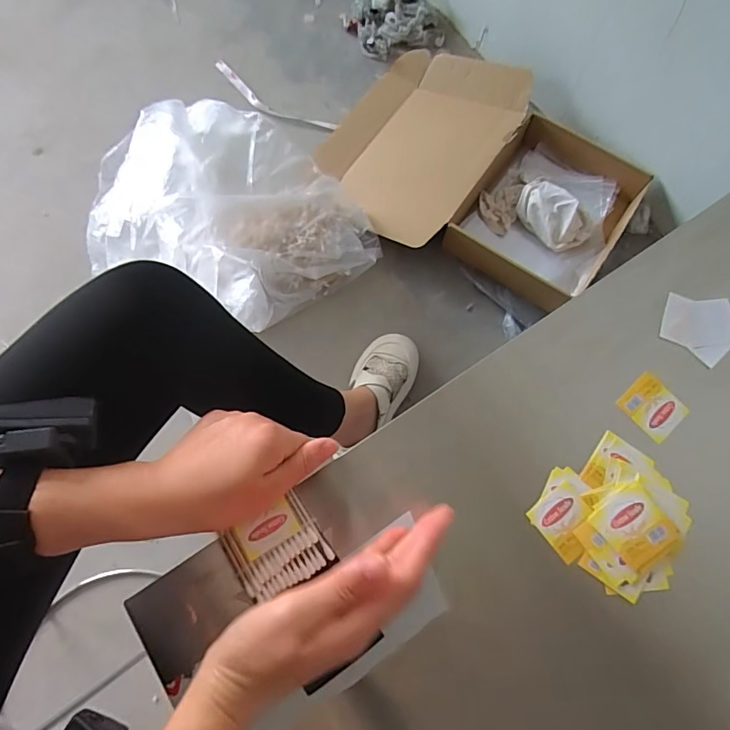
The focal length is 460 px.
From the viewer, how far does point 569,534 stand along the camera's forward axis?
1.066ft

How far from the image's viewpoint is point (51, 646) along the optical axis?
697mm

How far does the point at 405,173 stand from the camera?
874mm

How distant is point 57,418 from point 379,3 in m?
1.123

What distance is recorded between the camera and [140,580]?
0.741m

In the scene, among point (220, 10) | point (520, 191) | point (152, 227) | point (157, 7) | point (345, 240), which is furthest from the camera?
point (220, 10)

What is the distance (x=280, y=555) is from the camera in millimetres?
313

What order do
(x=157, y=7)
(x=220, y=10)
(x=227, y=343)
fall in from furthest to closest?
1. (x=220, y=10)
2. (x=157, y=7)
3. (x=227, y=343)

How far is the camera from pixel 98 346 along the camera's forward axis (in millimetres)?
423

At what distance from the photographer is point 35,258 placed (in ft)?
3.023

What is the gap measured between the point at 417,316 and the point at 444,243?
0.466 feet

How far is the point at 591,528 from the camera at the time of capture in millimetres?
324

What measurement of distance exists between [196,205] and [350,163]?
398 millimetres

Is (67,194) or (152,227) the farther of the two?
(67,194)

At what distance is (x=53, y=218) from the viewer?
0.915 meters

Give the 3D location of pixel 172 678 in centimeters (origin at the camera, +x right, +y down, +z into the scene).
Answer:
(-12.4, 20.1, 29.6)

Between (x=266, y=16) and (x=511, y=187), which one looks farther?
(x=266, y=16)

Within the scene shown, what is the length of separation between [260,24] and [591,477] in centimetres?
121.9

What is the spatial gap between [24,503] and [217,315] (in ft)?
0.766

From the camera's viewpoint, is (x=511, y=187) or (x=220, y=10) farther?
(x=220, y=10)

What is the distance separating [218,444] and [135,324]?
18.2 cm

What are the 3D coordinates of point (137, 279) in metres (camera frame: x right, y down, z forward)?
(-0.189, -0.071, 0.384)

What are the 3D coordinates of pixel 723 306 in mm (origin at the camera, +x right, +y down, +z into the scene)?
(289, -47, 372)
